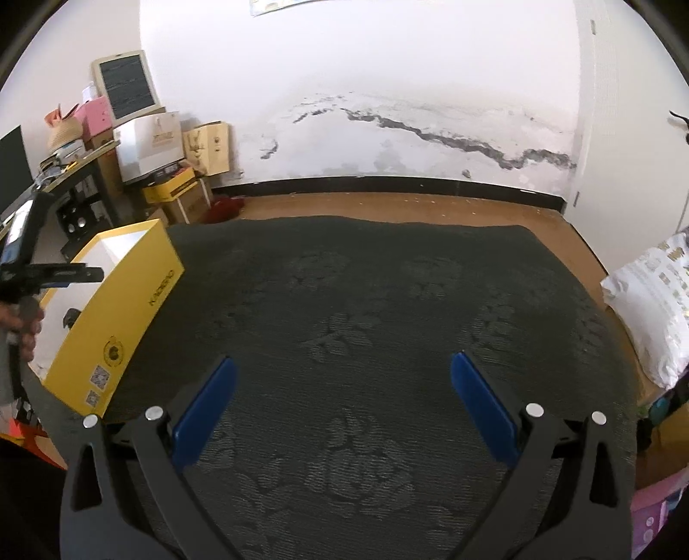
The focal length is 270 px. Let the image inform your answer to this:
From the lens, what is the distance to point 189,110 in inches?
50.57

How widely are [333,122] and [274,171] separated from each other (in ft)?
1.650

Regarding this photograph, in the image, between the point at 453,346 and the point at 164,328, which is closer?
the point at 453,346

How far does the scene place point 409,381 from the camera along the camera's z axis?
0.242m

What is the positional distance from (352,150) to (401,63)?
0.614 meters

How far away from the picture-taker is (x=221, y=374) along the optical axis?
9.5 cm

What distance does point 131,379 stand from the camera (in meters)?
0.248

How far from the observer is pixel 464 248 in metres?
0.389

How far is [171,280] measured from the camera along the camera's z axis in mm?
369

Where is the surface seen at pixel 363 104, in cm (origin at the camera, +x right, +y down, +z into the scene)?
(10.2, -98.4, 122.5)

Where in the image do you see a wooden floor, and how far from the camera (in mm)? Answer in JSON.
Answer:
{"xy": [386, 206], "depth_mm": 1427}

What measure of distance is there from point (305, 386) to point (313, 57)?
1.571 metres

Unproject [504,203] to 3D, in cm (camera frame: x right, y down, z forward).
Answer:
(101.3, -50.4, 141.6)

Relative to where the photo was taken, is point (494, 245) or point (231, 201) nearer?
point (494, 245)

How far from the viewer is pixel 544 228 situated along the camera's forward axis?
47.35 inches

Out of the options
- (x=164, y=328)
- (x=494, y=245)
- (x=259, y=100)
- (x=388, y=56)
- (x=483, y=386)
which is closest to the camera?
(x=483, y=386)

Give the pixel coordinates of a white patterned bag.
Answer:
(654, 297)

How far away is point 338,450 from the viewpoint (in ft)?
0.647

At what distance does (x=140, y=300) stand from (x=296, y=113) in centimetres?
142.3

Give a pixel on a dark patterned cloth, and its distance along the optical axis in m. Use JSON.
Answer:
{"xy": [366, 327], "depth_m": 0.297}
